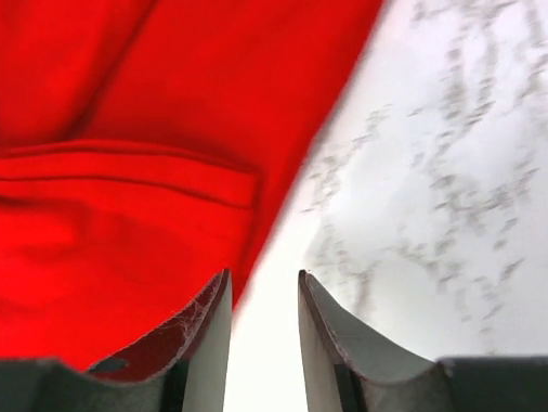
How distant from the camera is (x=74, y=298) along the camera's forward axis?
0.672 ft

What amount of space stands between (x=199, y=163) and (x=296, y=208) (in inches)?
1.79

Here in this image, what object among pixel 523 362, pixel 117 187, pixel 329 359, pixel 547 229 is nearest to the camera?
pixel 523 362

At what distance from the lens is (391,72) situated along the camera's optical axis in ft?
0.54

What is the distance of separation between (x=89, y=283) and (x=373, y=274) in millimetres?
135

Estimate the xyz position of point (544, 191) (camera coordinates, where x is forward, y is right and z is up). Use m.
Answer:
(0.151, 0.096, 0.005)

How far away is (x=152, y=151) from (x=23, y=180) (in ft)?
0.23

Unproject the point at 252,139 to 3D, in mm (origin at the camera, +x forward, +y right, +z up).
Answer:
(179, -9, 28)

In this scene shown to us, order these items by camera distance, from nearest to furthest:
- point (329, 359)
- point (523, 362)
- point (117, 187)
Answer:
point (523, 362) < point (329, 359) < point (117, 187)

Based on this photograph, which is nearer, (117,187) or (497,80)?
(497,80)

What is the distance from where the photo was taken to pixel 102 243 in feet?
0.67

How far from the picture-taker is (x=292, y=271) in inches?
7.32

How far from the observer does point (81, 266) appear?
0.673 feet

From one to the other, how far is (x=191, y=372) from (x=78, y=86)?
0.16m

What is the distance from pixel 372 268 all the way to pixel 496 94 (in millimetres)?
79

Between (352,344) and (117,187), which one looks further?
(117,187)

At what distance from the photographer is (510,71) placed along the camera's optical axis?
152mm

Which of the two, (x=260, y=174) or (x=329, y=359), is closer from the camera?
(x=329, y=359)

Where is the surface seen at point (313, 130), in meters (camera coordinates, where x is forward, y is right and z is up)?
(0.174, 0.016, 0.030)

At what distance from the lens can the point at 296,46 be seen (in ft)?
0.56

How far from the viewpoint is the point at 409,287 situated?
169 mm

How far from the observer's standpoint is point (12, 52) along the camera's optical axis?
0.671 ft

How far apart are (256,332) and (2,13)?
194mm
